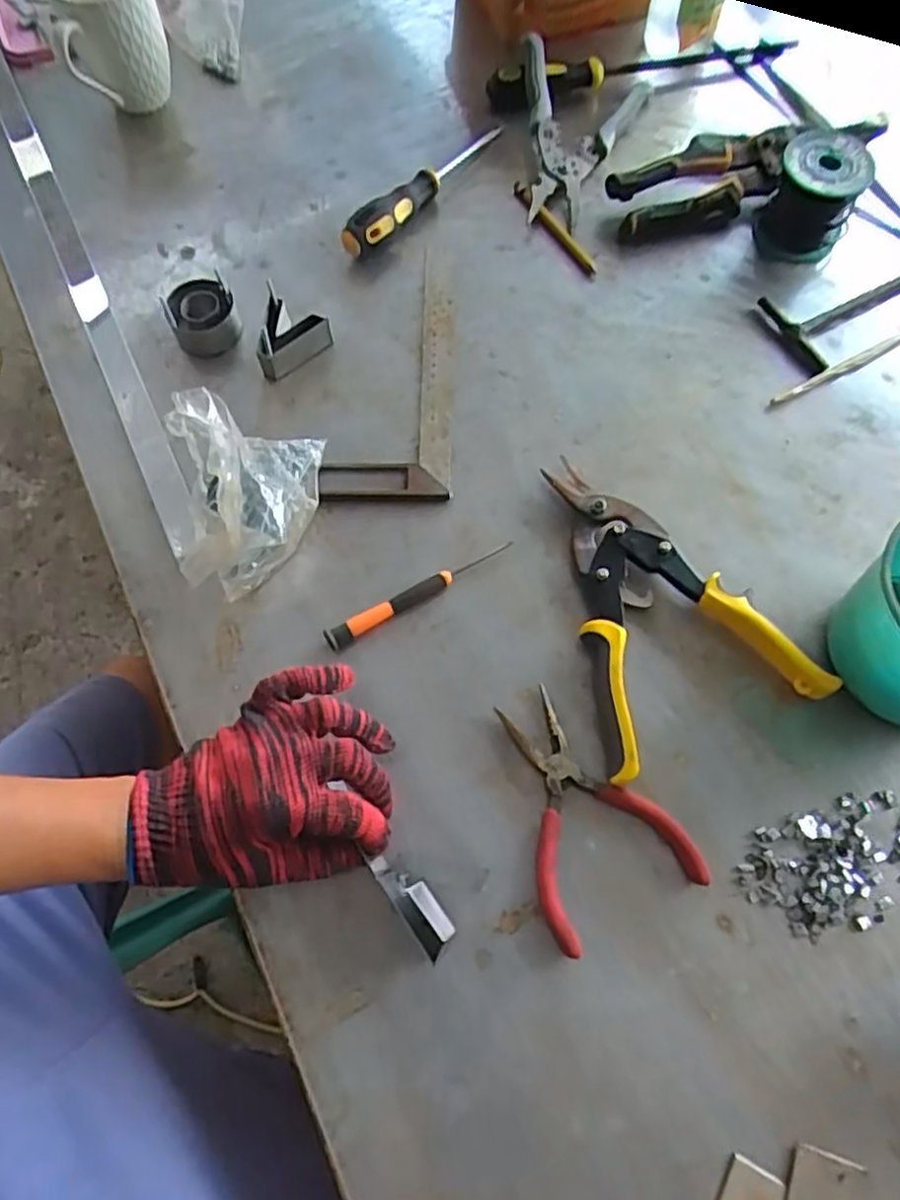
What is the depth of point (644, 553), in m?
0.476
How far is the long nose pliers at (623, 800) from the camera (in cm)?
44.4
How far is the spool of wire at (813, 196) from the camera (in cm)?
59.4
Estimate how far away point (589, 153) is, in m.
0.631
